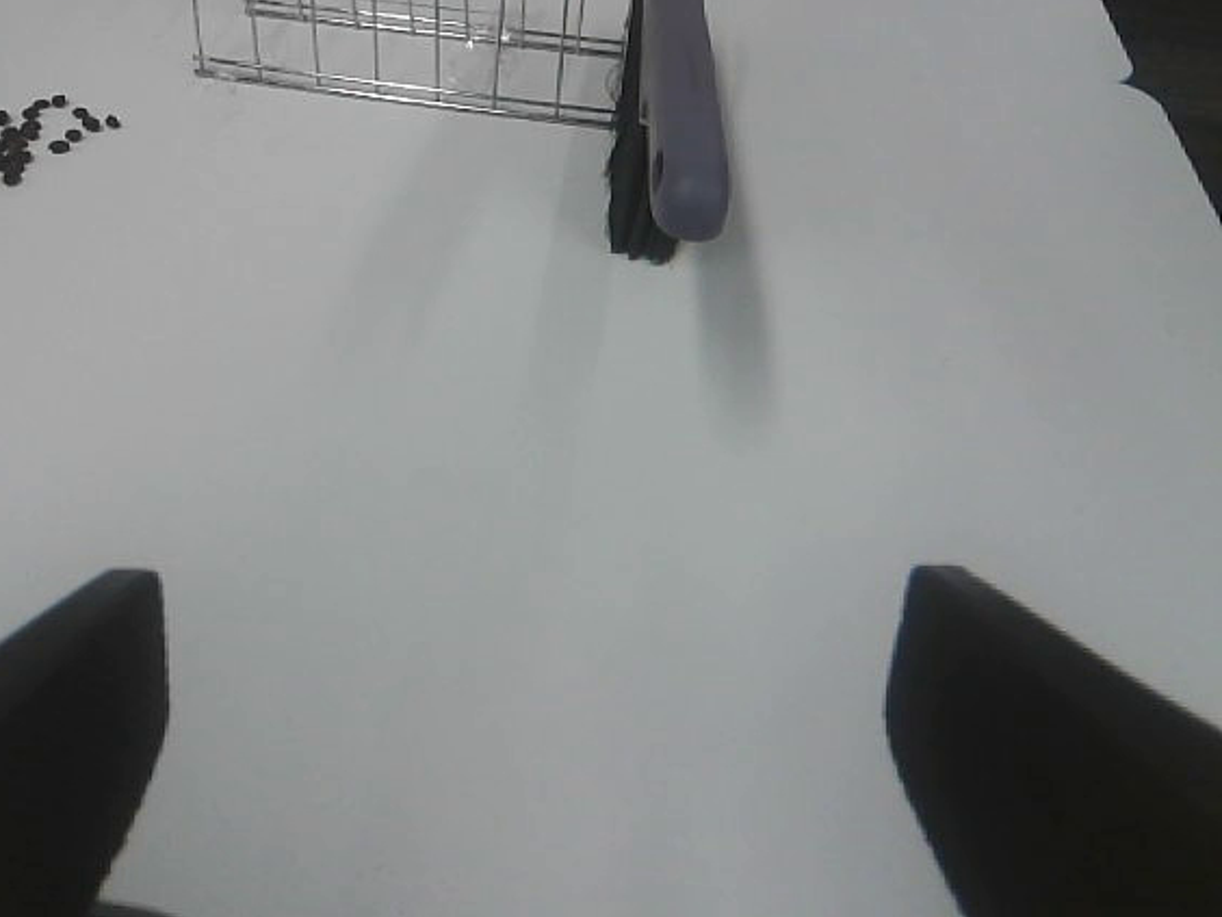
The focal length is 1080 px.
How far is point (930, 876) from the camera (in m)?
0.349
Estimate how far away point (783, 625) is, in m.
0.410
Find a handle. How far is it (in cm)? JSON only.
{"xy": [690, 172], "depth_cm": 38.4}
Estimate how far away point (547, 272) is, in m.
0.547
